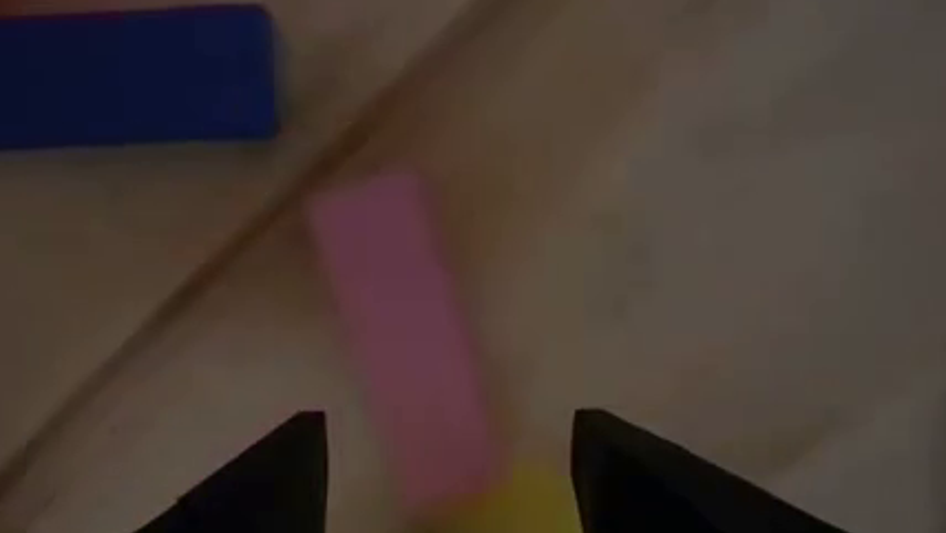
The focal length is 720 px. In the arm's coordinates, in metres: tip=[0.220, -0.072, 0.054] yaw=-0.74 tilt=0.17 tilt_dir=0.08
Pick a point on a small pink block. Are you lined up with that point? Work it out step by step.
Small pink block: at (407, 332)
Where the gripper would land: (403, 344)
Offset right in the image ≈ 0.002 m
Offset up in the image ≈ 0.003 m
Image right, in the arm's axes = (cos(yaw), sin(yaw)) = (cos(-0.74), sin(-0.74)) = (0.738, -0.674)
Image up, in the arm's axes = (-sin(yaw), cos(yaw)) = (0.674, 0.738)
Move = offset right × image right + offset up × image up = 0.002 × (0.738, -0.674) + 0.003 × (0.674, 0.738) = (0.003, 0.001) m
Target = tip + move = (0.220, -0.072) + (0.003, 0.001) = (0.223, -0.071) m
Distance to move = √(0.003² + 0.001²) = 0.003 m
Lined up (within 0.02 m)? 0.003 < 0.02, so yes
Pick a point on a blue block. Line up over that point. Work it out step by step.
Blue block: at (131, 76)
Where the gripper would land: (403, 344)
Offset right in the image ≈ -0.054 m
Offset up in the image ≈ 0.058 m
Image right, in the arm's axes = (cos(yaw), sin(yaw)) = (cos(-0.74), sin(-0.74)) = (0.738, -0.674)
Image up, in the arm's axes = (-sin(yaw), cos(yaw)) = (0.674, 0.738)
Move = offset right × image right + offset up × image up = -0.054 × (0.738, -0.674) + 0.058 × (0.674, 0.738) = (-0.001, 0.079) m
Target = tip + move = (0.220, -0.072) + (-0.001, 0.079) = (0.219, 0.007) m
Distance to move = √((-0.001)² + 0.079²) = 0.079 m
Lined up to begin with (within 0.02 m)? 0.079 ≥ 0.02, so no
